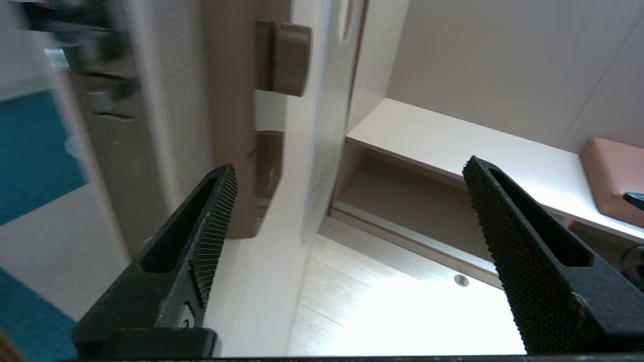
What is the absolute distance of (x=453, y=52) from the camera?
124.2cm

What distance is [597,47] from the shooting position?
104.2 centimetres

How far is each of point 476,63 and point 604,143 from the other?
528 mm

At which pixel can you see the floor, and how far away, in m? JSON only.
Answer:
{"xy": [382, 312], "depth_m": 1.093}

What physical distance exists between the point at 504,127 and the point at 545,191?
1.213 feet

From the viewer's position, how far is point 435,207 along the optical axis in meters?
1.449

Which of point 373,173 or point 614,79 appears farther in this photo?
point 373,173

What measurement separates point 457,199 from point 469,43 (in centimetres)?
66.5

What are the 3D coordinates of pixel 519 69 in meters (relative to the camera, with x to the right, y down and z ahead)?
(0.720, -0.426, 1.171)

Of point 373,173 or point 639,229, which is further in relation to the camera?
point 373,173

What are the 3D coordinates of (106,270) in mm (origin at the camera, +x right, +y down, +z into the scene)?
(-842, 330, 1268)

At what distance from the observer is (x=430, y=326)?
106.6 cm

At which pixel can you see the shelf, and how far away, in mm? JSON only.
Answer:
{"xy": [453, 146], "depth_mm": 1212}

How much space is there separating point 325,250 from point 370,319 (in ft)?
0.996

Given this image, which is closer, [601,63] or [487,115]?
[601,63]

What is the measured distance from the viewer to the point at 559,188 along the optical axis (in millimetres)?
1057

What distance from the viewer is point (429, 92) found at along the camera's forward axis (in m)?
1.363

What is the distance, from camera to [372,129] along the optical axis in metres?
1.277

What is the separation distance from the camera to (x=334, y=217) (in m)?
1.398
